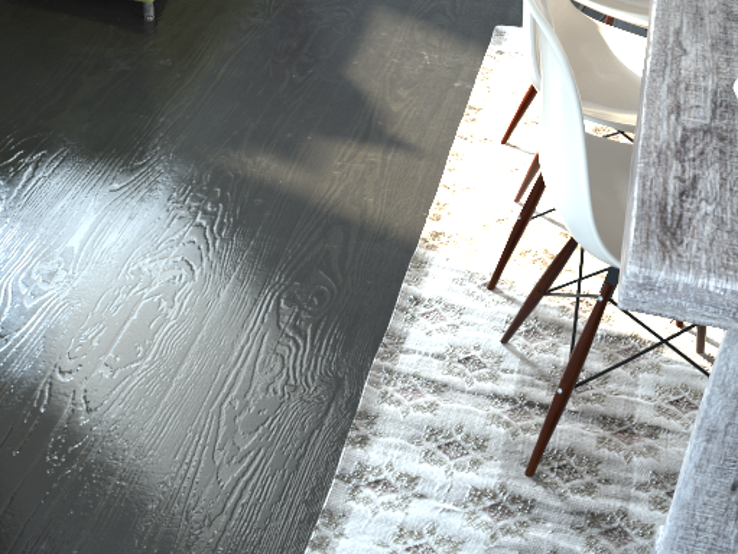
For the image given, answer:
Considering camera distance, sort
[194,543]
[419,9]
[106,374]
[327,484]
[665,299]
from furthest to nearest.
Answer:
[419,9], [106,374], [327,484], [194,543], [665,299]

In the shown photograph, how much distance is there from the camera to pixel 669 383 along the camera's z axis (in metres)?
2.50

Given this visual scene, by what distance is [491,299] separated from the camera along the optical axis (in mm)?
2679

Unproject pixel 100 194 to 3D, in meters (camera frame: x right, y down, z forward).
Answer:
(-0.62, -0.19, 2.93)

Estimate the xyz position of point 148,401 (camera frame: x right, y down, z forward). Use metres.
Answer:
(-0.41, 0.23, 2.32)

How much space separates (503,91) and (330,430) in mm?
1504

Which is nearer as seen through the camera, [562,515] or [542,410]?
[562,515]

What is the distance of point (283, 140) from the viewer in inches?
126

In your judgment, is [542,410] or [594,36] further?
[594,36]

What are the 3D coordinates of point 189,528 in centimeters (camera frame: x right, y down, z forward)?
(-29, 41, 206)

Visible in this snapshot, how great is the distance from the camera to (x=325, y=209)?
9.66 ft

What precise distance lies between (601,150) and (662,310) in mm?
989

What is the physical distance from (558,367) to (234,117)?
1212mm

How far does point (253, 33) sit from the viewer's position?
3749 mm

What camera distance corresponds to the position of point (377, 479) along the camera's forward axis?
7.16 feet

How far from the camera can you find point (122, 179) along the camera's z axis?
299cm

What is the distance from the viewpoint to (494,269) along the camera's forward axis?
278 centimetres

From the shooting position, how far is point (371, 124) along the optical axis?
3.32 m

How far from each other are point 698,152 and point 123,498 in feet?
3.58

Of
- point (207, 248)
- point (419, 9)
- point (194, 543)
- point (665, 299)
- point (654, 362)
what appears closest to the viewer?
point (665, 299)

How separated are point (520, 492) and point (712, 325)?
0.88 metres

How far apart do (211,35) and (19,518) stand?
2.00 meters

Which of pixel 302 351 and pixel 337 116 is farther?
pixel 337 116
